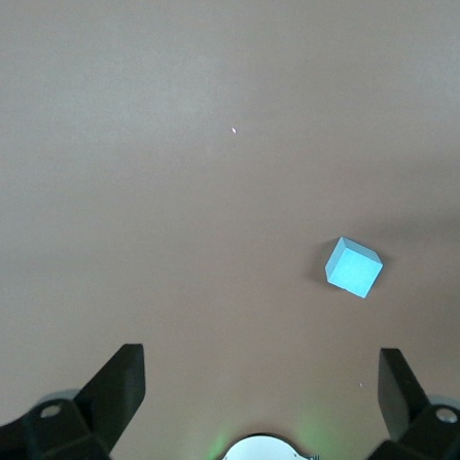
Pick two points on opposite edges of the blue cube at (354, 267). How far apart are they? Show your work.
Real size ≈ 7.3 cm
Opposite edges: (330, 256), (375, 278)
Size in pixels = √((375 - 330)² + (278 - 256)²) = 50 px
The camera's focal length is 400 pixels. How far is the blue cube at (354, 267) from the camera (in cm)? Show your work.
Distance from the camera = focal length × real size / size in pixels = 400 × 7.3 / 50 = 58.4 cm
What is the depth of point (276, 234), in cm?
63.5
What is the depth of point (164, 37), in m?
0.567
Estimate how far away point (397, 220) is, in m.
0.627
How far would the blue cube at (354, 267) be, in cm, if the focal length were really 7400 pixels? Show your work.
Distance from the camera = focal length × real size / size in pixels = 7400 × 7.3 / 50 = 1080.4 cm
